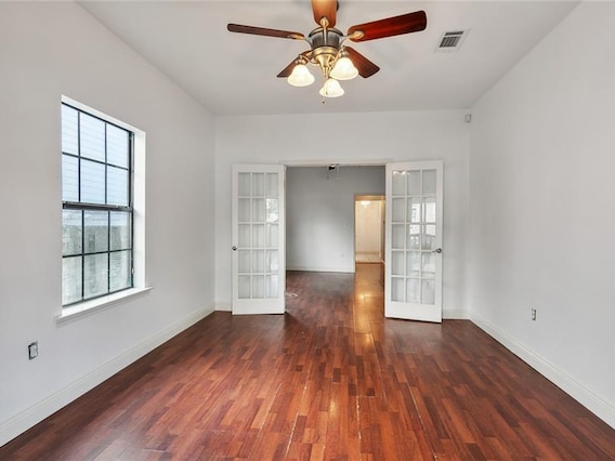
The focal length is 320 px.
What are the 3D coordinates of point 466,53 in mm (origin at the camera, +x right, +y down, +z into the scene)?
(1454, -1621, 2914)

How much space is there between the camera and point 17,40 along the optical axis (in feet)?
6.18

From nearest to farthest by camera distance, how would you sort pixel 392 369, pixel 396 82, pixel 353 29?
pixel 353 29 → pixel 392 369 → pixel 396 82

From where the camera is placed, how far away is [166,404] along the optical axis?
7.37 ft

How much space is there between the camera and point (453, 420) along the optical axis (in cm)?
207

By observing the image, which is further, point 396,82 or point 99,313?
point 396,82

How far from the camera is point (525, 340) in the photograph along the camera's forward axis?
3001 mm

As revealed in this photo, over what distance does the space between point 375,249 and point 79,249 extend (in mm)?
11320

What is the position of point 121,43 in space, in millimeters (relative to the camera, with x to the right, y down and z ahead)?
(-1598, -1607, 2739)

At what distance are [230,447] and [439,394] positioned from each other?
1547 millimetres

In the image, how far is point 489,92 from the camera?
371 centimetres

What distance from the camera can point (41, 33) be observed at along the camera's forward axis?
203cm

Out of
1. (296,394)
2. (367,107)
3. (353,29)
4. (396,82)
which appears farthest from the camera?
(367,107)

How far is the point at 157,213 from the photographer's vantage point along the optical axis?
3309 millimetres

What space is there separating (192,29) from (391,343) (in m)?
3.51

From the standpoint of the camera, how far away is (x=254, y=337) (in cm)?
365

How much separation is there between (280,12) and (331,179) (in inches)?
249

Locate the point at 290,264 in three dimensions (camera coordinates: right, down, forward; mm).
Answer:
(-463, 948, 8812)

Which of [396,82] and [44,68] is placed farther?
[396,82]

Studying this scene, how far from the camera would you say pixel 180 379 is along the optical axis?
2621mm

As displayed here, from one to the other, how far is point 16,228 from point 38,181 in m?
0.33

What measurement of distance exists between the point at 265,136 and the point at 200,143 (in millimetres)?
936

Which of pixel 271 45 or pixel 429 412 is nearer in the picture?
pixel 429 412
